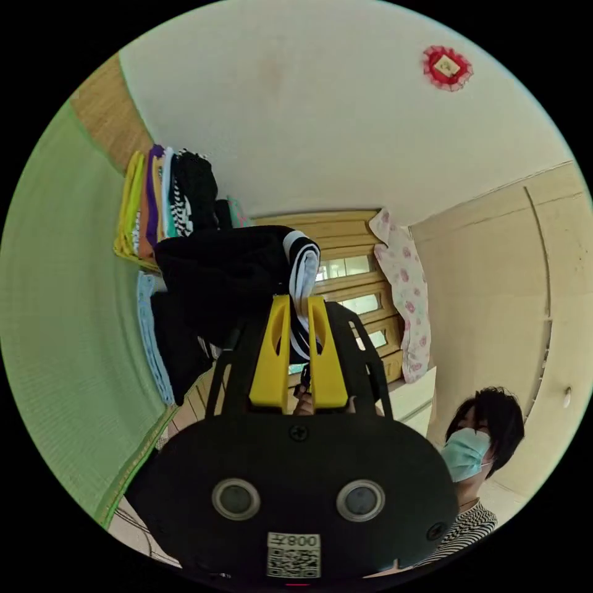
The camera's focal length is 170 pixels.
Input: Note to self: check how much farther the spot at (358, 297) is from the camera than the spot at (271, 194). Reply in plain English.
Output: Along the optical axis, the spot at (358, 297) is offset behind the spot at (271, 194) by 47.8 cm.
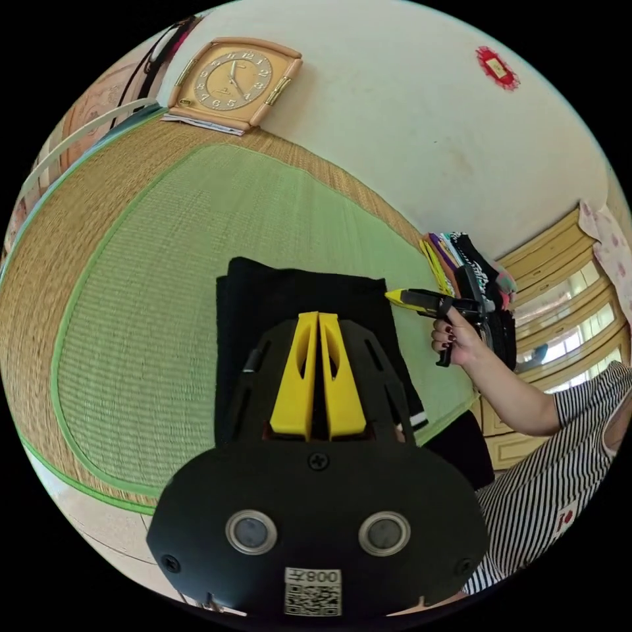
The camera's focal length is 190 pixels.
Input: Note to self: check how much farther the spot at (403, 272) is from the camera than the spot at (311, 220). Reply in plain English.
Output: Along the optical axis, the spot at (403, 272) is offset behind the spot at (311, 220) by 19.5 cm.
